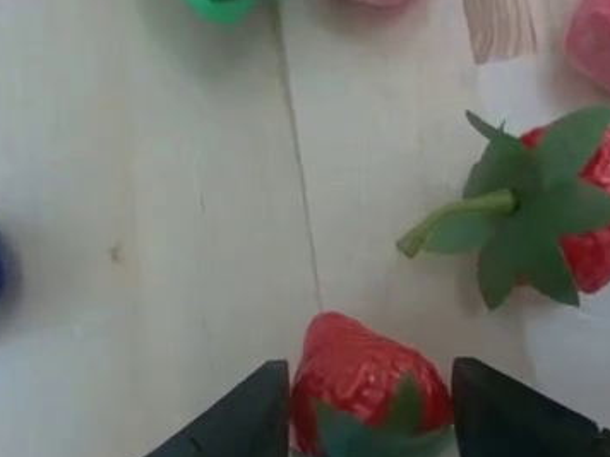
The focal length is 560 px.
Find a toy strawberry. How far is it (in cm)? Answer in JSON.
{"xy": [554, 214], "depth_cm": 9.6}
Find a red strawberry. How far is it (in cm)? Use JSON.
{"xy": [357, 365], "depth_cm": 10.1}
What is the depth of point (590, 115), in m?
0.092
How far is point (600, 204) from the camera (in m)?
0.092
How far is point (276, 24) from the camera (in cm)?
13.8
